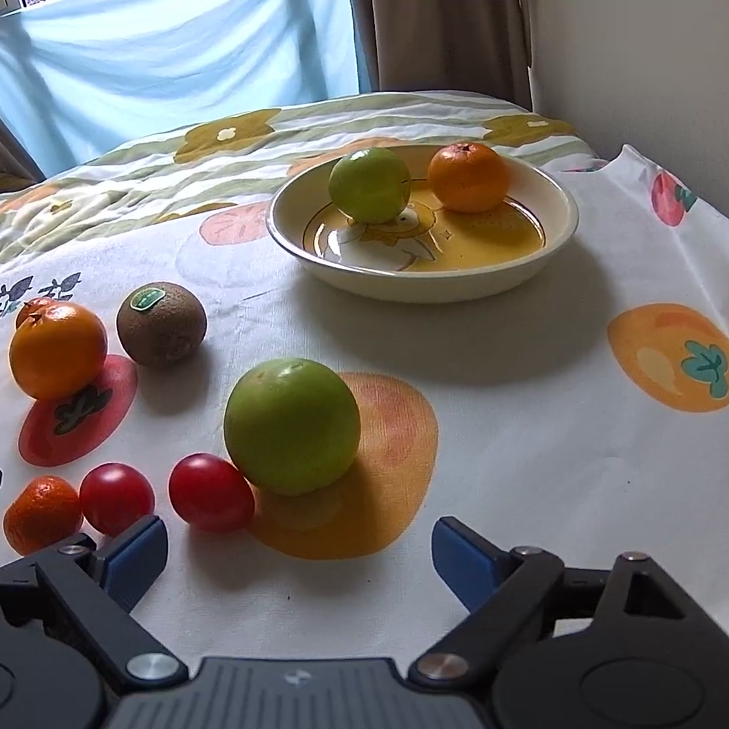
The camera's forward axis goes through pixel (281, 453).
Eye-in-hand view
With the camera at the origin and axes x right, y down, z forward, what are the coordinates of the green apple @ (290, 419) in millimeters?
(-1, 5, 179)
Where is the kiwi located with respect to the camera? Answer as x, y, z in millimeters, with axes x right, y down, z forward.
(-69, -43, 249)
